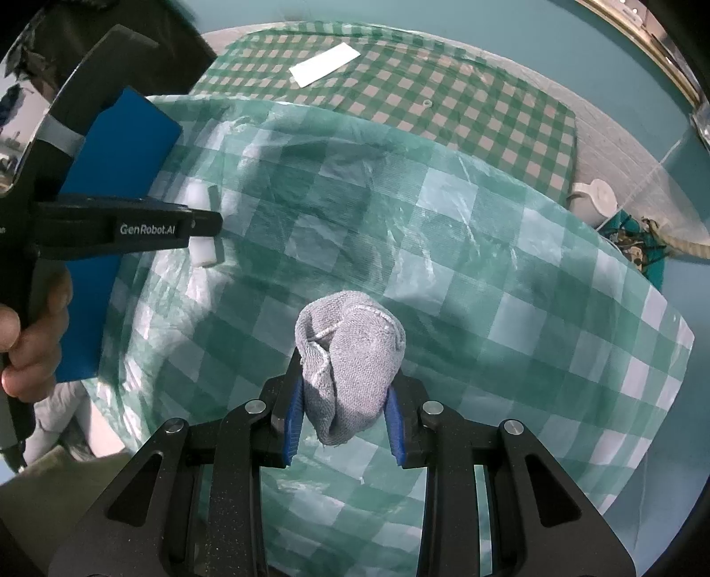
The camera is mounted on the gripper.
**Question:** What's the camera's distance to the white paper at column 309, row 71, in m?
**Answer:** 0.578 meters

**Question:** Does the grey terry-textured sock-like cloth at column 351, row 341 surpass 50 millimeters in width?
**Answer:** no

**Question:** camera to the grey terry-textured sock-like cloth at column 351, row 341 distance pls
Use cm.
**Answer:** 10.2 centimeters

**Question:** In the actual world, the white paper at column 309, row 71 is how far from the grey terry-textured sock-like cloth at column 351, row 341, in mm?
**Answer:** 784 millimeters

